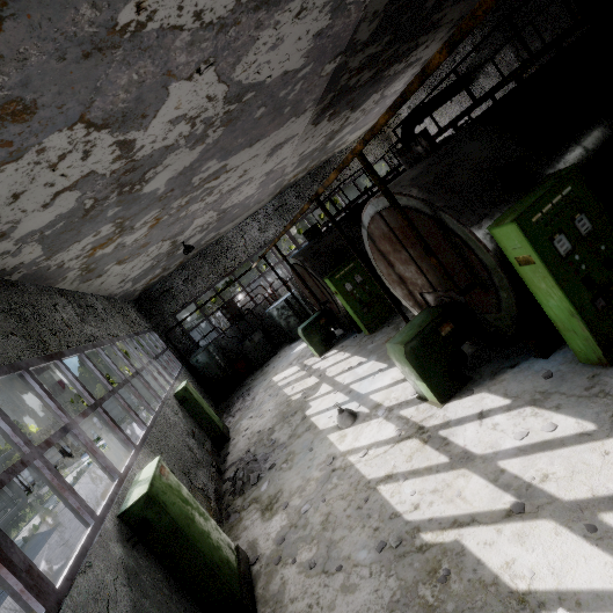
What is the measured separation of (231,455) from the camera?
11621 millimetres

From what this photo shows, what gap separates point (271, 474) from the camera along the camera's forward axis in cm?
888

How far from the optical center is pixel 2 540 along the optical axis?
10.9ft

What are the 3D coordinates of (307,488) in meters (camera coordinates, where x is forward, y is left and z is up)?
(7.44, 0.00, -3.59)

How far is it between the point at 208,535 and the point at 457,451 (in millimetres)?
4114

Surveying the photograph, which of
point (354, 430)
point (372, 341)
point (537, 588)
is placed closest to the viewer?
point (537, 588)

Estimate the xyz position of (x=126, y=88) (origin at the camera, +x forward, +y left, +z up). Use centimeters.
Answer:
(475, 239, 289)

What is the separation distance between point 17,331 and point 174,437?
4.77 metres

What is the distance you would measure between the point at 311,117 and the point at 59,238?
8402 millimetres

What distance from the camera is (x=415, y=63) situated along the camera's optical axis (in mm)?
15373

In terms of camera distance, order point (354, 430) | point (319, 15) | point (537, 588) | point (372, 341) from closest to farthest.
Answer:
1. point (537, 588)
2. point (319, 15)
3. point (354, 430)
4. point (372, 341)

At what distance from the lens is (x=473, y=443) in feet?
18.6

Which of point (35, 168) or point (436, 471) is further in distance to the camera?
point (436, 471)

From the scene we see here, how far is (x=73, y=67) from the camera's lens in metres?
3.88

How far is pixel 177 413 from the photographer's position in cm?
1148

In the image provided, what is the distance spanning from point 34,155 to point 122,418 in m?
51.4

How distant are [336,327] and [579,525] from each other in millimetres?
12655

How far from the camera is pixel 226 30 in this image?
512cm

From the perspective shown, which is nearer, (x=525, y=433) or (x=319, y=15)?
(x=525, y=433)

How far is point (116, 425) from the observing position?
7087 millimetres

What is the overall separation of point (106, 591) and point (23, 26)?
5.61 metres

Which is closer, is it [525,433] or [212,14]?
[212,14]

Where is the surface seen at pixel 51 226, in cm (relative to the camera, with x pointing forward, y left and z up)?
(655, 467, 146)
